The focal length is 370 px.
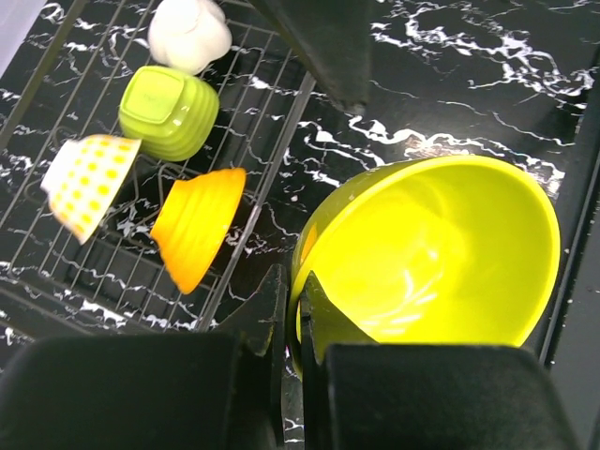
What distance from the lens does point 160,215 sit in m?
0.313

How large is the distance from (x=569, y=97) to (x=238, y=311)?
0.466 meters

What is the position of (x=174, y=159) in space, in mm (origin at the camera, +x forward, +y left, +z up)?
(401, 139, 75)

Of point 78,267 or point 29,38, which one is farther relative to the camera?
point 29,38

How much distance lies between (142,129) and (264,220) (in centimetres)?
15.8

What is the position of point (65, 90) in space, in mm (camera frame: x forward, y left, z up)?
(476, 311, 182)

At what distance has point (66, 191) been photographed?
1.049 ft

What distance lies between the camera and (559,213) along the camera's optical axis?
1.235ft

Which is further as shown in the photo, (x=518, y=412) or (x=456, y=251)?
(x=456, y=251)

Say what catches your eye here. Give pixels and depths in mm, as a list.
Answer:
- lime green bowl (169, 111): 371 mm
- orange bowl (197, 225): 298 mm
- dish rack (272, 141): 427 mm
- yellow bowl (431, 253): 182 mm
- cream dotted bowl (89, 183): 318 mm
- white bowl (190, 33): 400 mm

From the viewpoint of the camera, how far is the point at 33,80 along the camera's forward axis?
48.0cm

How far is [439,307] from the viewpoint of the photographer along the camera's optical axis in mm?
179

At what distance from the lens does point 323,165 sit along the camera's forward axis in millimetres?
413

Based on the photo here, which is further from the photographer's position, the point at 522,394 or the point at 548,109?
the point at 548,109

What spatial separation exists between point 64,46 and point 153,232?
14.14 inches

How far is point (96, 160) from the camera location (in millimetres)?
323

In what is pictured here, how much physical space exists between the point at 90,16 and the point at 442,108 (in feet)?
1.582

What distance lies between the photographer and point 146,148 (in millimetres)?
393
